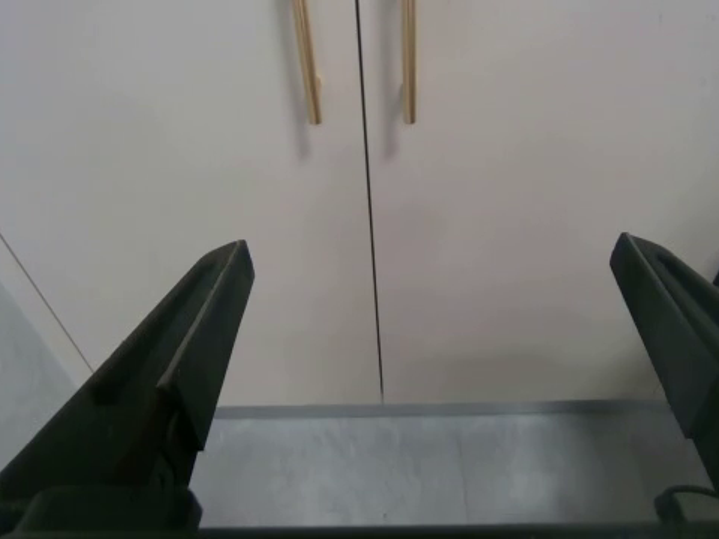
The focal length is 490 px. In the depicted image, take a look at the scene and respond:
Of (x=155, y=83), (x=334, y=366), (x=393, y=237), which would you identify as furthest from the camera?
(x=334, y=366)

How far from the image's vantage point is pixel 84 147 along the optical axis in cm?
45.7

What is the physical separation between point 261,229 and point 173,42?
191 millimetres

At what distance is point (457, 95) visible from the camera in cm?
41.6

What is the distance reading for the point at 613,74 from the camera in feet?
1.30

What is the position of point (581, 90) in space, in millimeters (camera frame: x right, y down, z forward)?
(197, -158, 408)

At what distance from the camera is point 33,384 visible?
616 mm

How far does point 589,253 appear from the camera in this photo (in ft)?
1.74

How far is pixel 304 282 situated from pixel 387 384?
22.9 centimetres

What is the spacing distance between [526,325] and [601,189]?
8.25 inches

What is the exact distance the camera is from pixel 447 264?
0.55 m

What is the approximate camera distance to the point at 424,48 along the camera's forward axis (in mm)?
392

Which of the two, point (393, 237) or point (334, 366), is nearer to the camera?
point (393, 237)

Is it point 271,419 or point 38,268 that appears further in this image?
point 271,419

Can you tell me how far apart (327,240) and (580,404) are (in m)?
0.57

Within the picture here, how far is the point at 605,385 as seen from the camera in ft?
2.28

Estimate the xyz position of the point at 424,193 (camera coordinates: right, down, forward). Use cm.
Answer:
(6.8, -7.7, 48.4)

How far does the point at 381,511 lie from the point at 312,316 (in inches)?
13.62

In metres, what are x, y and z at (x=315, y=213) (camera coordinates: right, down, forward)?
(-0.043, -0.058, 0.504)

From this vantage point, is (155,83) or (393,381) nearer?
(155,83)

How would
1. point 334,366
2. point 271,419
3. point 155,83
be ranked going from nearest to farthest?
point 155,83 → point 334,366 → point 271,419

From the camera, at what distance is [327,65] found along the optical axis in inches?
15.93

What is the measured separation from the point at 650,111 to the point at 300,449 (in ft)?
2.28
